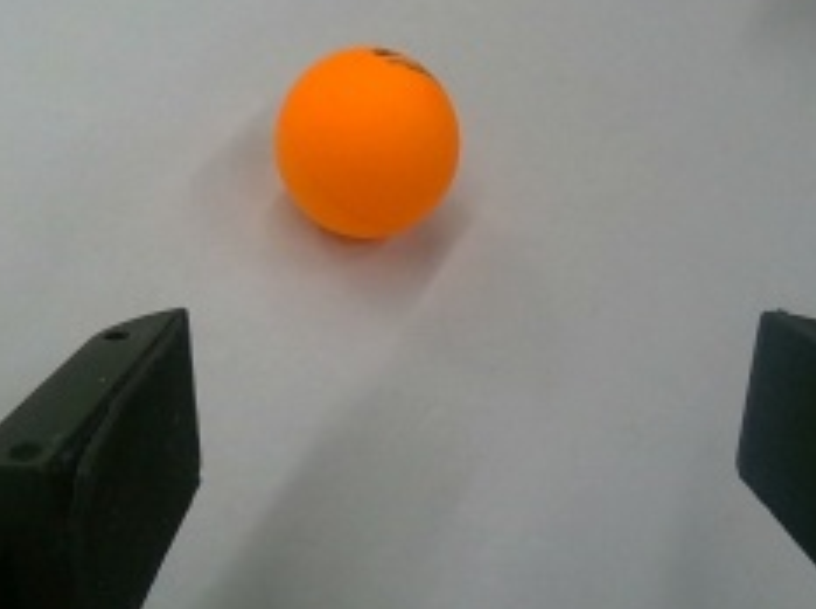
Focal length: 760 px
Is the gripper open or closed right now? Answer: Open, jaws wide apart
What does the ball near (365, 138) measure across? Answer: 3.9 cm.
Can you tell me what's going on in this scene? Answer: A bright orange ball with a small dark marking near its top sits on a plain, pale grey surface. Two dark gripper jaws come in from the lower left and right edges, with nothing held between them. Soft shadows fall across the surface around the ball and below it.
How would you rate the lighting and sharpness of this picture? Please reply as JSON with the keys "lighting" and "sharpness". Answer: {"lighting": "soft and fairly even, with faint shadows", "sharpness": "slightly soft and low in detail"}
